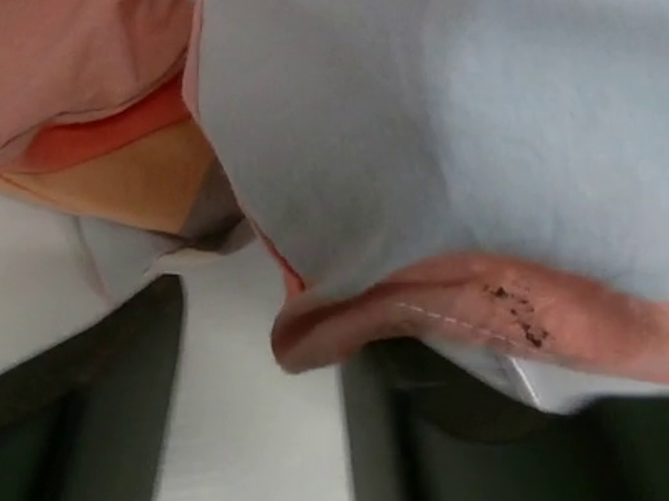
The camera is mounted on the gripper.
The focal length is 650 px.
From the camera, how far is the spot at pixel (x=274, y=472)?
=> 25.2 cm
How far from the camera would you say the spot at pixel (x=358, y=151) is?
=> 10.4 cm
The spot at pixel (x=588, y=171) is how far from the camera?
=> 10.3 cm
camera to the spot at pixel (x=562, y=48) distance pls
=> 10.0 cm
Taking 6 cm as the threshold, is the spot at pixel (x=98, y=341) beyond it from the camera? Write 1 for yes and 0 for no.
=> 1
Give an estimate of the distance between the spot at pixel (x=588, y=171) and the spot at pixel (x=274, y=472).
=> 18.9 cm
